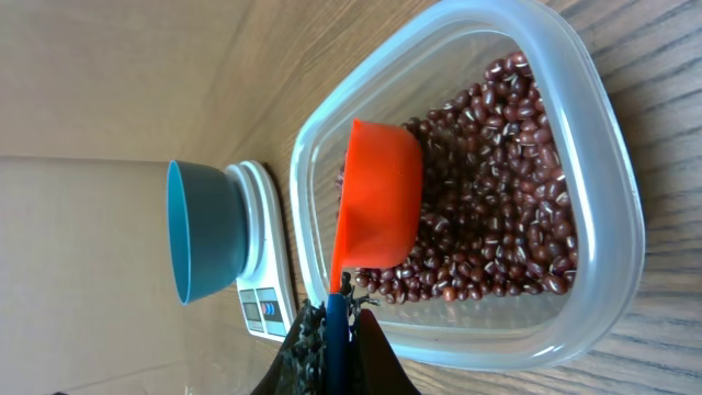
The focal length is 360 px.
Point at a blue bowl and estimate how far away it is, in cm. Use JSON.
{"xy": [208, 236], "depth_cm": 35.5}
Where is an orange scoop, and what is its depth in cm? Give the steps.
Position in the image: (381, 192)
Edge pixels: (372, 266), (390, 126)
Apparent size = √((390 - 372)² + (266 - 126)²) = 141 px
Physical size ≈ 5.6 cm
Depth = focal length × physical size / apparent size = 360 × 5.6 / 141 = 14.3 cm
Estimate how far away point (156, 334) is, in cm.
104.7
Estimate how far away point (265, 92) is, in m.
0.440
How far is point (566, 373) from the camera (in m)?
0.156
